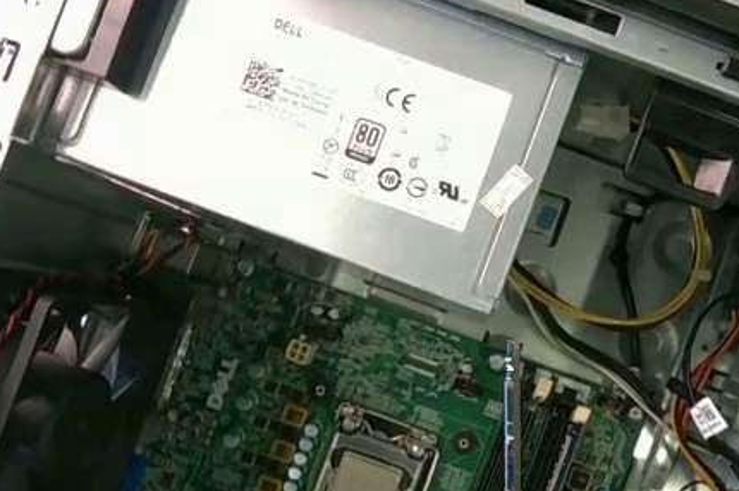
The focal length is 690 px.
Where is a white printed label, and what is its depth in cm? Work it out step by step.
Position in the image: (401, 133)
Opposite edges: (238, 78), (488, 165)
Span in pixels = √((488 − 238)² + (165 − 78)²) = 265 px
Actual span ≈ 7.6 cm
Distance from the camera = focal length × actual span ÷ span in pixels = 690 × 7.6 ÷ 265 = 19.8 cm
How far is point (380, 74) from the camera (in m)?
0.195
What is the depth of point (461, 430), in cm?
33.4
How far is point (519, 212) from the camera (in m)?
0.194
